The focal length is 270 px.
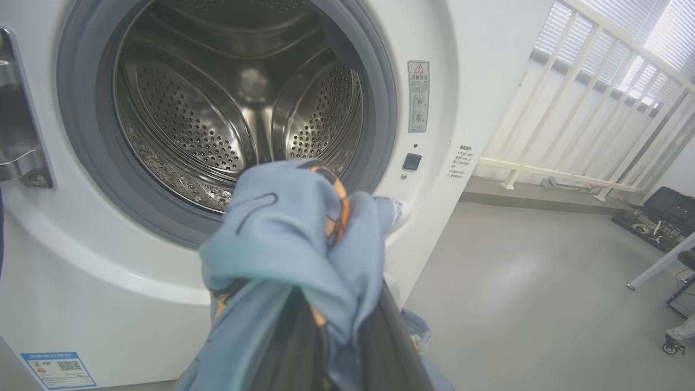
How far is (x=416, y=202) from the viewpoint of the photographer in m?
0.37

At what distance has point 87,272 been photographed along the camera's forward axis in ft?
0.95

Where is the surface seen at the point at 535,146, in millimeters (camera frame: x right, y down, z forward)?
(949, -213, 1297)

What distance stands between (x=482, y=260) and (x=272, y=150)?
82.3cm

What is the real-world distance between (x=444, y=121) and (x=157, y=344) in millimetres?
514

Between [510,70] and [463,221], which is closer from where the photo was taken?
[510,70]

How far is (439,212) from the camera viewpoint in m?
0.39

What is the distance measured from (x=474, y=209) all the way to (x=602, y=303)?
1.854 ft

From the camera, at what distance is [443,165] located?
1.120 ft

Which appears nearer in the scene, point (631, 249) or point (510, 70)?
point (510, 70)

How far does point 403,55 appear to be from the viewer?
27.3 cm

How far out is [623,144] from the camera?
53.81 inches

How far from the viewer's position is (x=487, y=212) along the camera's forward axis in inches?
50.09

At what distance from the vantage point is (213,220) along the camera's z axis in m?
0.37

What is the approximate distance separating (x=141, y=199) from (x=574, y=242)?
1.59m

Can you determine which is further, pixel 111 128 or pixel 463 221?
pixel 463 221

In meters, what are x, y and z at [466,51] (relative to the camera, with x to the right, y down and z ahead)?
(0.124, -0.142, 0.269)
